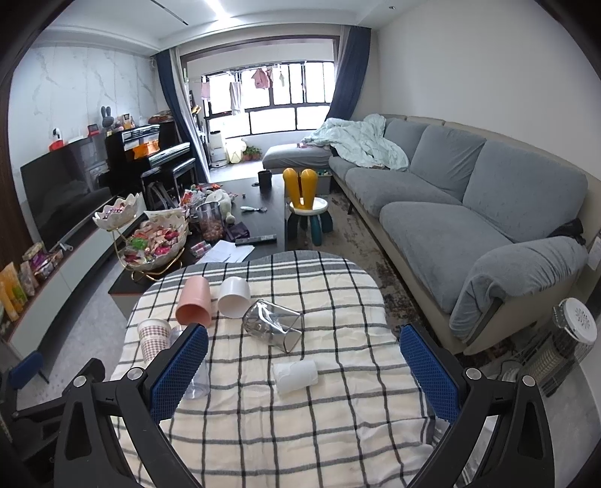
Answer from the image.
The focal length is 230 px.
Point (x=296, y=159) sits 2369 mm from the camera.
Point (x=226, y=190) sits 1427 mm from the camera.
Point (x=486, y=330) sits 476 mm from the camera.
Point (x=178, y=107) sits 2451 mm from the camera.
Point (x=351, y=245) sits 1549 mm from the camera.
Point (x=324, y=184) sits 2360 mm from the camera.
